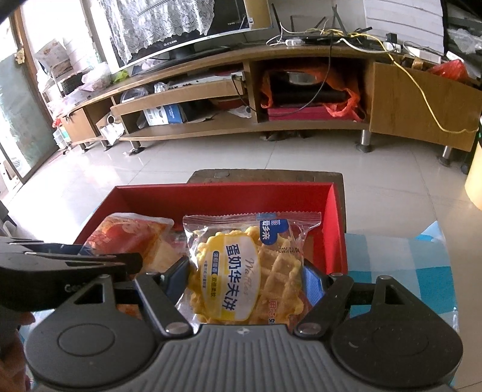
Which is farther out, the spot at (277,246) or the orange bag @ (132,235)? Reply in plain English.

That would be the orange bag @ (132,235).

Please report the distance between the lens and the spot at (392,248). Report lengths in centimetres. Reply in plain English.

Estimated at 21.1 cm.

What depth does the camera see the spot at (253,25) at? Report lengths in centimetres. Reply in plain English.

The camera is 64.3 cm from the spot at (253,25).

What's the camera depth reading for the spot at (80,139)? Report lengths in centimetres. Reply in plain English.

It's about 123.6 cm away.

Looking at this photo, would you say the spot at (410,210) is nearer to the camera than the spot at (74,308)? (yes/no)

no

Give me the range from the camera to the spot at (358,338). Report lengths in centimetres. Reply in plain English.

The spot at (358,338) sits about 4.7 cm away.

